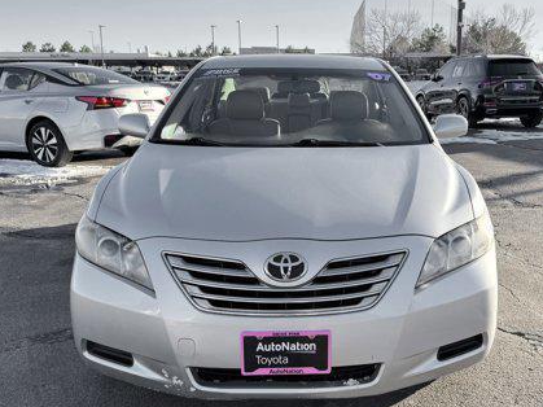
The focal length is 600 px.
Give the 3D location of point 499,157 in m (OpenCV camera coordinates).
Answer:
(3.72, -0.75, 9.67)

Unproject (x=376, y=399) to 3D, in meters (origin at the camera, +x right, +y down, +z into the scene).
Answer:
(0.48, 0.90, 2.74)

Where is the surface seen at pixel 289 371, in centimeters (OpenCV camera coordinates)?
(7, 62, 224)

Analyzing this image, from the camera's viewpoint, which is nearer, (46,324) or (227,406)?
(227,406)

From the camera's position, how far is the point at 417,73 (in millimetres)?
48636

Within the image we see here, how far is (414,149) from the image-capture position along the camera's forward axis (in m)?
3.32

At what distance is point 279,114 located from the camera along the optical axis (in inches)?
155

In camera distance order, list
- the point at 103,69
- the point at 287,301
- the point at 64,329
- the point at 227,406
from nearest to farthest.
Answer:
the point at 287,301, the point at 227,406, the point at 64,329, the point at 103,69

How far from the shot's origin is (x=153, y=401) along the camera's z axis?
2795 mm

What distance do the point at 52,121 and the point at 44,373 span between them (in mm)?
6266

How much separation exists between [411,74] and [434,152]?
150ft

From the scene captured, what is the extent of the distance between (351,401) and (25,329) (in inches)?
78.6

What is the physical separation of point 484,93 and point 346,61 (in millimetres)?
10027

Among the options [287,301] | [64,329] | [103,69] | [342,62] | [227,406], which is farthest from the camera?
[103,69]

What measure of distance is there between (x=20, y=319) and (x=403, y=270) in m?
2.54

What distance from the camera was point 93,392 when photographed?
2894mm

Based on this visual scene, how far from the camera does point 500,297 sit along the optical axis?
12.8ft

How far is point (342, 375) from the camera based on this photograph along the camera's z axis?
7.52 feet

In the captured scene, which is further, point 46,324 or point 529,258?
point 529,258

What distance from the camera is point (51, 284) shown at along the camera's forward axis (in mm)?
4330

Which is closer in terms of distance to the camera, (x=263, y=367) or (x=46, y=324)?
(x=263, y=367)

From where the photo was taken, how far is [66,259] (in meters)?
4.85

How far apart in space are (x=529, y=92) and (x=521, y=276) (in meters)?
10.4
